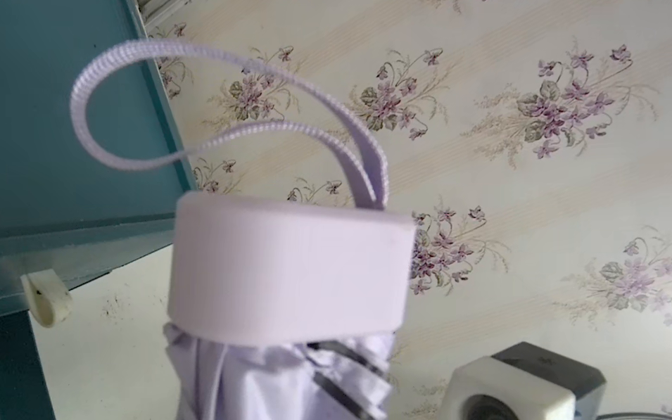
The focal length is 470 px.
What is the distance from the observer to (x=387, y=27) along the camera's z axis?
30.70 inches

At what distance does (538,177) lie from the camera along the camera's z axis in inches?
29.50

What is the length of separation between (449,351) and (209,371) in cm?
74.7

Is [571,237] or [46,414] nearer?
[46,414]

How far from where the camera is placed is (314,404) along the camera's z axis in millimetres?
79

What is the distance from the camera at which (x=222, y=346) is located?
6.9 centimetres

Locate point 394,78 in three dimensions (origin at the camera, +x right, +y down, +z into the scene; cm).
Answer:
(7.4, -17.7, 78.0)

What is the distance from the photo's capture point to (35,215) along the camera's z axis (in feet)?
0.475

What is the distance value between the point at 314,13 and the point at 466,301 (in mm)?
473

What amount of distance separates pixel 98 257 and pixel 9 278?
4.3 centimetres

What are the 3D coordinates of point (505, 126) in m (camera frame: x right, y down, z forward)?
(0.221, -0.101, 0.756)

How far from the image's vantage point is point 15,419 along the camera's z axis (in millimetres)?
287

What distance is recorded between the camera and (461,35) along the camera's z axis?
764mm

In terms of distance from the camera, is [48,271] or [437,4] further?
[437,4]

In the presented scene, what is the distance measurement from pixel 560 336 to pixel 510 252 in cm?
12.9

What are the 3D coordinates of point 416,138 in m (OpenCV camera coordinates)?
(0.107, -0.094, 0.776)

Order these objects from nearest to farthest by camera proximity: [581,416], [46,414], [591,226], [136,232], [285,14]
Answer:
[581,416], [136,232], [46,414], [591,226], [285,14]

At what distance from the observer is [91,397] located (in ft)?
1.277

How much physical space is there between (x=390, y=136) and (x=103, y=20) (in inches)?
23.07

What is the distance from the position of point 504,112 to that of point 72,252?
2.253 ft

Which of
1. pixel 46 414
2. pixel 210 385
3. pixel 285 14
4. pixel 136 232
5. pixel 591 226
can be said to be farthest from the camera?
pixel 285 14

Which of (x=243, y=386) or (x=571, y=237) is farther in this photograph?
(x=571, y=237)

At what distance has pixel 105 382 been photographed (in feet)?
1.357
